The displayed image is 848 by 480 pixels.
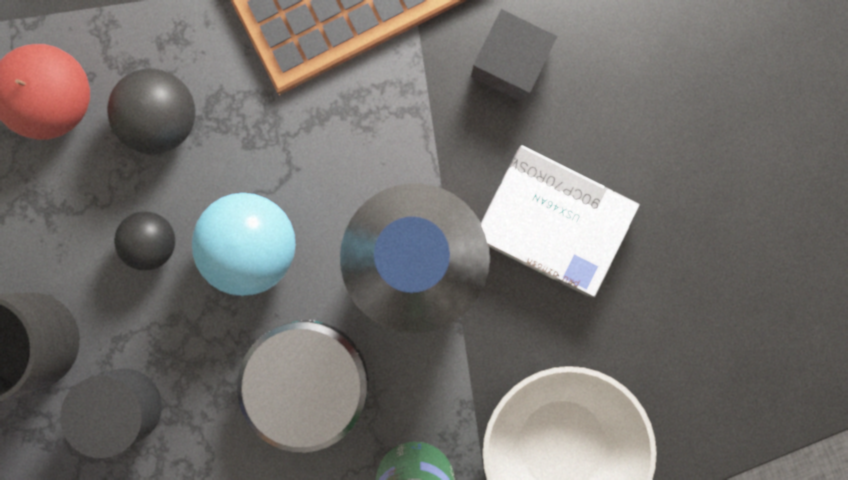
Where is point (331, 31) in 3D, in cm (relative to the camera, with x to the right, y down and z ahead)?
(-6.3, -14.1, 69.4)

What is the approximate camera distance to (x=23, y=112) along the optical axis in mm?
655

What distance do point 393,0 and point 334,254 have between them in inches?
6.98

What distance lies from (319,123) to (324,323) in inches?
5.43

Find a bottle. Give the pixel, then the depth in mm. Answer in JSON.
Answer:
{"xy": [414, 258], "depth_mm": 405}

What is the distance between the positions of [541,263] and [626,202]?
0.069 meters

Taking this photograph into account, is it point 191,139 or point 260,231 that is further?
point 191,139

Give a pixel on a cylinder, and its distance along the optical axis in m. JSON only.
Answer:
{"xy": [110, 412], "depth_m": 0.652}

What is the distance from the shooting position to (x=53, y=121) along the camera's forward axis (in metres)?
0.664

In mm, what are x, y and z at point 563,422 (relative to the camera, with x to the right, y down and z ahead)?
(95, 125, 700)

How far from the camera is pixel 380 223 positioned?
0.484 m

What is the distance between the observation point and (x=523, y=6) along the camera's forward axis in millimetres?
713

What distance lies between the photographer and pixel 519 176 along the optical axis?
68.0 centimetres

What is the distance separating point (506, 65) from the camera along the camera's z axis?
0.670 meters

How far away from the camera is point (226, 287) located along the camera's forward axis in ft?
2.152

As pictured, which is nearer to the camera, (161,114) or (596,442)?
(161,114)

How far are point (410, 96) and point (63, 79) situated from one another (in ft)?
0.748

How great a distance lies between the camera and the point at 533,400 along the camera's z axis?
696 millimetres
